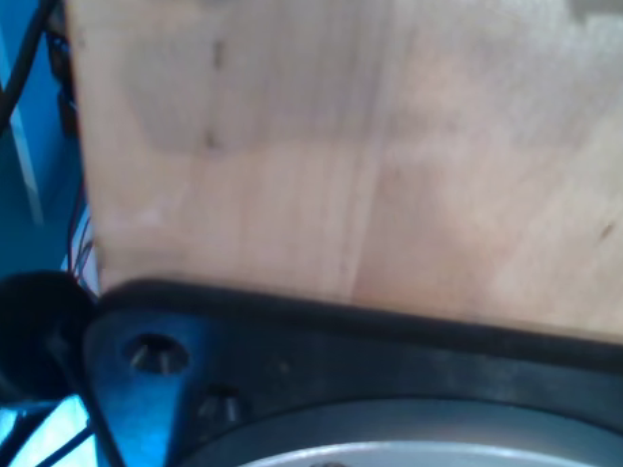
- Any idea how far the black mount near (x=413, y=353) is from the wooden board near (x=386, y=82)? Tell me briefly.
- Around 48 mm, point to point.
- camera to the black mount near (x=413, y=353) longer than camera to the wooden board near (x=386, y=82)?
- yes
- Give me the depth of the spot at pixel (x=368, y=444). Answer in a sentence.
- I'd estimate 139 mm.
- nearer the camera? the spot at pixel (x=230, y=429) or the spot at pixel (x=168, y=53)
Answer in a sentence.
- The spot at pixel (x=168, y=53) sits closer.
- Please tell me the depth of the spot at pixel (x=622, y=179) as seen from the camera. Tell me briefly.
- Looks like 108 mm.
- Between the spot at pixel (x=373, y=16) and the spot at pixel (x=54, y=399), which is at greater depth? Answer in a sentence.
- That's the spot at pixel (x=54, y=399).
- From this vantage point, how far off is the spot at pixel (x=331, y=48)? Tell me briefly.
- Roughly 97 mm.
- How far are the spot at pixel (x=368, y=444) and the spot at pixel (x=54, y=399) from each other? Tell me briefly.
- Somewhere around 53 mm.
